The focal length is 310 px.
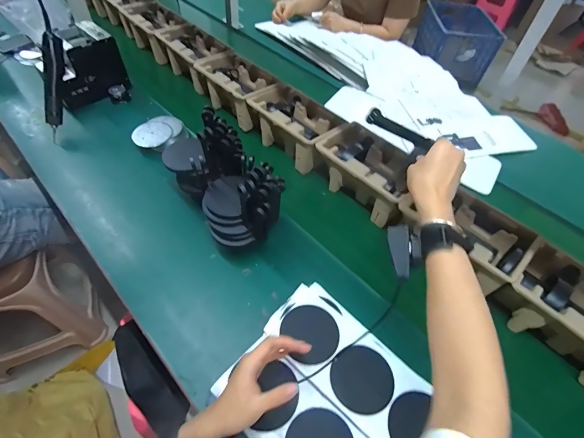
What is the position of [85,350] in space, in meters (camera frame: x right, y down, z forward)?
(-0.757, 0.483, 1.155)

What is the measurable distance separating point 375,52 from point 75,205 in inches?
40.98

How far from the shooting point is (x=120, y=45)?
1238mm

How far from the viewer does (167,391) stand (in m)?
0.64

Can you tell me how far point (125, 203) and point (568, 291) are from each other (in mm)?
845

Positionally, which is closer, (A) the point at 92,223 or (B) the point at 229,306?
(B) the point at 229,306

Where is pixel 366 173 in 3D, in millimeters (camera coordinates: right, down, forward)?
(154, -94, 652)

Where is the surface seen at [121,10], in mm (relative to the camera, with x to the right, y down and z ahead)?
(-574, -701, 1058)

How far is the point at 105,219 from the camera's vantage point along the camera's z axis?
651 millimetres

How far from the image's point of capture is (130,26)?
1.08 meters

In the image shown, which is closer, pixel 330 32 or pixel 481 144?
pixel 481 144

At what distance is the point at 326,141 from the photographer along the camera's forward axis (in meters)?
0.71

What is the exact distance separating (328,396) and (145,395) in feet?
1.33

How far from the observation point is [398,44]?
1.17 metres

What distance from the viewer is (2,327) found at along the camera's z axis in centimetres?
104.3

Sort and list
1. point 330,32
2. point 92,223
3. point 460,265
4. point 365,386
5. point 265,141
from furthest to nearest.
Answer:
1. point 330,32
2. point 265,141
3. point 92,223
4. point 365,386
5. point 460,265

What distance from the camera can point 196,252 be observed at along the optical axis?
0.61 metres

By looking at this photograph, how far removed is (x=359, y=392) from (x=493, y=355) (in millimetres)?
246

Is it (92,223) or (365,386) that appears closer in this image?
(365,386)

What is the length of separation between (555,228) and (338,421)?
43.27 inches

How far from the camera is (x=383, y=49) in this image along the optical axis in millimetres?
1130

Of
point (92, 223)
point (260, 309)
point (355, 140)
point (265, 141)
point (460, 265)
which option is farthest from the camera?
point (265, 141)

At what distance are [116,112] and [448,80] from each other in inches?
41.80
